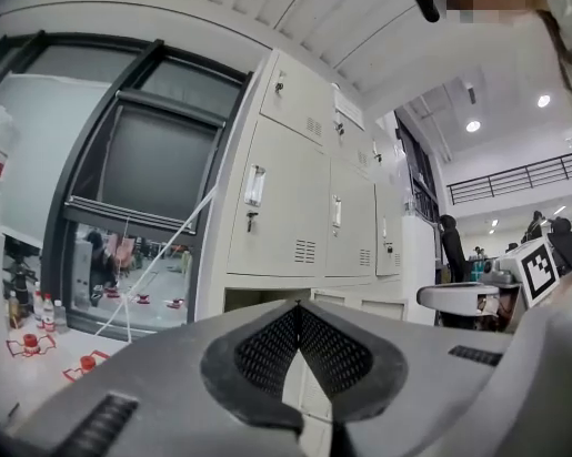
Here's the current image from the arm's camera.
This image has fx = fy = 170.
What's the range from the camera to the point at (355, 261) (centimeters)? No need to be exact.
58 centimeters.

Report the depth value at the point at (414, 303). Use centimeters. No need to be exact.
Maybe 73 centimeters.

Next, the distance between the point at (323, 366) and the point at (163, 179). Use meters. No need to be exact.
It's about 1.25 meters.

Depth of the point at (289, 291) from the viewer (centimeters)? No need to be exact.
Somewhere near 60 centimeters.

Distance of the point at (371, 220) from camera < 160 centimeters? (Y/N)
Y

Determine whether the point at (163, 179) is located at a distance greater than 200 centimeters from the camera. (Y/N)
N

